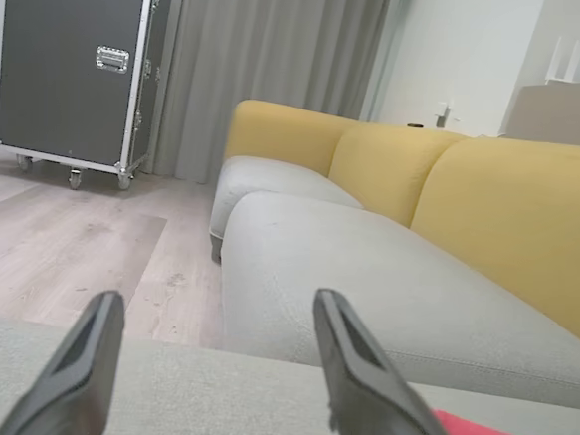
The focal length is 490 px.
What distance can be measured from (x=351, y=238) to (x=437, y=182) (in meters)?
0.67

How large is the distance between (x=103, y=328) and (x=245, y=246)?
103.1cm

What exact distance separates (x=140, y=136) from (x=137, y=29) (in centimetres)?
68.0

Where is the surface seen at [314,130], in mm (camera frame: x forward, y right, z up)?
(2876, 129, 486)

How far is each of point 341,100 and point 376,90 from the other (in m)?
0.28

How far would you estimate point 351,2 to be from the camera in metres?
3.65

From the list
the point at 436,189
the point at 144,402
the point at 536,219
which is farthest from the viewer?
the point at 436,189

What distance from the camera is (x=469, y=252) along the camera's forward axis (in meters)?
1.36

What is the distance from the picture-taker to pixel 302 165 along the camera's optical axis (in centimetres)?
288.6

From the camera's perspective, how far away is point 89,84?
239.9 cm

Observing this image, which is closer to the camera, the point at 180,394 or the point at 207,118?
the point at 180,394

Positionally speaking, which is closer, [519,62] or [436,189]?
[436,189]

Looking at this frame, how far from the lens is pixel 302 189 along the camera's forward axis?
1.91 meters

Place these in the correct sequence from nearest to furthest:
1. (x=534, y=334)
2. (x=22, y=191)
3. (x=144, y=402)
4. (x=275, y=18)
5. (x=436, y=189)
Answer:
1. (x=144, y=402)
2. (x=534, y=334)
3. (x=436, y=189)
4. (x=22, y=191)
5. (x=275, y=18)

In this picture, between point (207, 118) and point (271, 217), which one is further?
point (207, 118)

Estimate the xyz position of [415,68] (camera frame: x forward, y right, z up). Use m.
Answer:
(2.932, 0.682, 0.825)

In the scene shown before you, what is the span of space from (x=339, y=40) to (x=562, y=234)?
9.603 ft

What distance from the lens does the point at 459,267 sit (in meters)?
1.13

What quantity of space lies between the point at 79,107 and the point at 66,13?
439 millimetres

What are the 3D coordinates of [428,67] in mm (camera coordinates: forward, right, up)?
(2770, 710, 782)

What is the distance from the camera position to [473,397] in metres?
0.49

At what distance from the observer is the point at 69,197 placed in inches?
90.79

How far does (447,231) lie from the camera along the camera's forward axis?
1.51 metres
